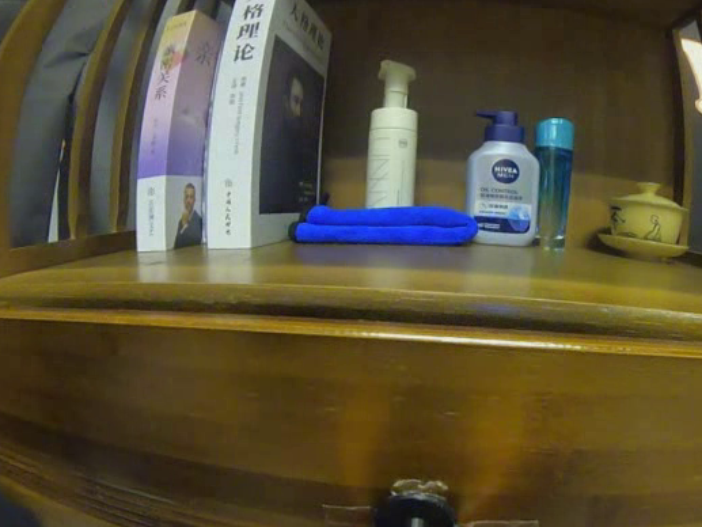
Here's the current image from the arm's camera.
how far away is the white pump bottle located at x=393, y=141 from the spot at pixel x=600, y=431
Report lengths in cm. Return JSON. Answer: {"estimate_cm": 32.8}
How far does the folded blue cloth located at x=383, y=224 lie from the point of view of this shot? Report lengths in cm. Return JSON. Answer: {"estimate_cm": 32.5}
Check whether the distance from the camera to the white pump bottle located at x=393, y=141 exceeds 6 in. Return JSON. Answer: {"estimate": true}
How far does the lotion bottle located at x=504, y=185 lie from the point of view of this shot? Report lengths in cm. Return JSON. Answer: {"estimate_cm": 34.4}
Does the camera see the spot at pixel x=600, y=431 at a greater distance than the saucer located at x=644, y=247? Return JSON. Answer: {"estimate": false}
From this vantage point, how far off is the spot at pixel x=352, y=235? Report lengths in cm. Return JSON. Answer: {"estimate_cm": 31.8}
